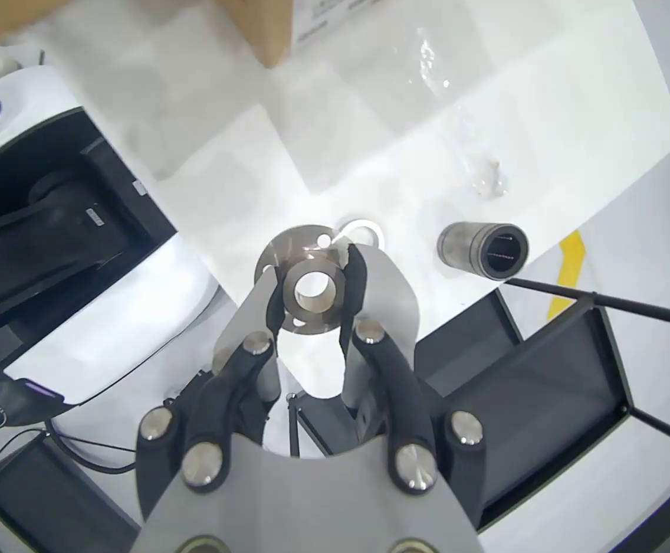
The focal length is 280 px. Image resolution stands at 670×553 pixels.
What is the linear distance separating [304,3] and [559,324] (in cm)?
72.5

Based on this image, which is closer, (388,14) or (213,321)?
(388,14)

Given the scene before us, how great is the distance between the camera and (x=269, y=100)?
0.263m

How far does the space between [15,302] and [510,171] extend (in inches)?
31.51

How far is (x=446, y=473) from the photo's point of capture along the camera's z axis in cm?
6.3

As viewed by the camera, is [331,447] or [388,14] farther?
[331,447]

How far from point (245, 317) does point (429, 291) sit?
266 mm

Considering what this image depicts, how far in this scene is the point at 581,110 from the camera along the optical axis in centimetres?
30.9

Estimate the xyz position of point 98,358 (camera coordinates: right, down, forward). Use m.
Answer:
(-0.456, 0.159, 0.502)

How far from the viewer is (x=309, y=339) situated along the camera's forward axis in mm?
319

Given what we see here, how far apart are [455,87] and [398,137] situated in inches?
3.16

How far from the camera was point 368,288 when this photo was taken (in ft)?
0.345

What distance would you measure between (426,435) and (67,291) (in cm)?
72.9

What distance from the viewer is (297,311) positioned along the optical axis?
0.422 feet

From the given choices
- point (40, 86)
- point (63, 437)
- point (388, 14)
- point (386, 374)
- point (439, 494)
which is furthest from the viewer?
point (63, 437)

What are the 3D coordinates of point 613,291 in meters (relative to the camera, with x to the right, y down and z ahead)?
(1.114, 0.061, 1.109)

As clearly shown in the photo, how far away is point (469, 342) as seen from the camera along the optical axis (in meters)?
0.989

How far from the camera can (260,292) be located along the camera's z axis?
11.1 cm

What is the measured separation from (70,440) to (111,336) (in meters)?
0.706

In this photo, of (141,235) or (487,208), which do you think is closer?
(487,208)

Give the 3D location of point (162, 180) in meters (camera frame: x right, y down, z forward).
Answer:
(-0.170, -0.093, 0.262)

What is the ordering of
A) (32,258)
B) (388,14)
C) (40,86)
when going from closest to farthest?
(388,14) → (40,86) → (32,258)

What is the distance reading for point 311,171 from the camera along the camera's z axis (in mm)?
282
